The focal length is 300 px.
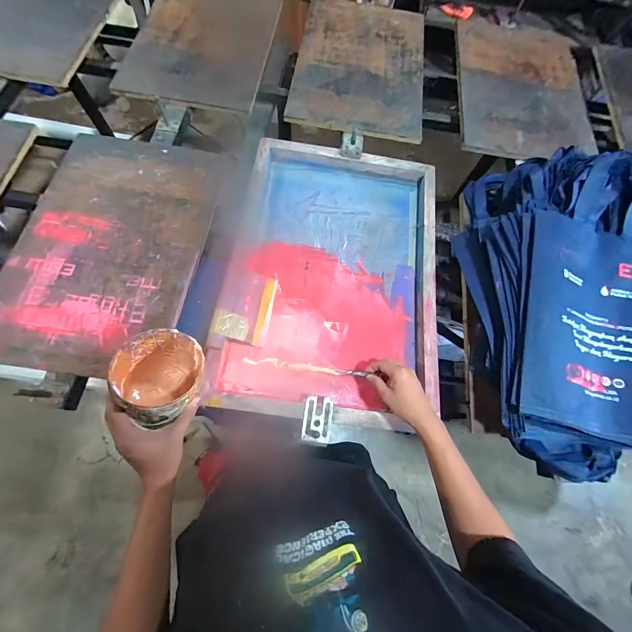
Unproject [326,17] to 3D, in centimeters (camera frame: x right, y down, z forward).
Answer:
(3.5, -104.4, 103.7)

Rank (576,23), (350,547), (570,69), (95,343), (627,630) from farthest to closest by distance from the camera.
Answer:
(576,23)
(627,630)
(570,69)
(95,343)
(350,547)

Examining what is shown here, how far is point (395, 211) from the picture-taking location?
768 mm

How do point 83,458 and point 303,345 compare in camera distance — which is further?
point 83,458

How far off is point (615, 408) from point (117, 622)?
2.648 ft

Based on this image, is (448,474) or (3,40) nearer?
(448,474)

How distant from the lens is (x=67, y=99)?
2.00m

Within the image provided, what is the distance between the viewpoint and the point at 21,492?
1.32 meters

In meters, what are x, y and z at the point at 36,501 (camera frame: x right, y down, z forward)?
(-1.201, 0.793, 1.295)

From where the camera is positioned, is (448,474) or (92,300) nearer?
(448,474)

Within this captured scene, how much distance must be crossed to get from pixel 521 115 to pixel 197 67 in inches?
39.50

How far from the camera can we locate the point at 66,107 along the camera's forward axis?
6.517 feet

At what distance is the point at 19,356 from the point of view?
59.9cm

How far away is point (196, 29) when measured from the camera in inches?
40.28

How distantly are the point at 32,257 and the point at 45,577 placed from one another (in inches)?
54.15

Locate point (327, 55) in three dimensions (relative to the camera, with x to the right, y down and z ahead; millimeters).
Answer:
(38, -850, 969)

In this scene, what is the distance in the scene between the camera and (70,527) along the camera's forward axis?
1.29 m

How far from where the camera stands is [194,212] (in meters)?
0.74

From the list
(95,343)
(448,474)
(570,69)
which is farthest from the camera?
(570,69)

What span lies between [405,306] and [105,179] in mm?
802

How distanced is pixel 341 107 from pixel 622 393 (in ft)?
3.15

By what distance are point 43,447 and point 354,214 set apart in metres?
1.71

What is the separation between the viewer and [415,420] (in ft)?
1.55
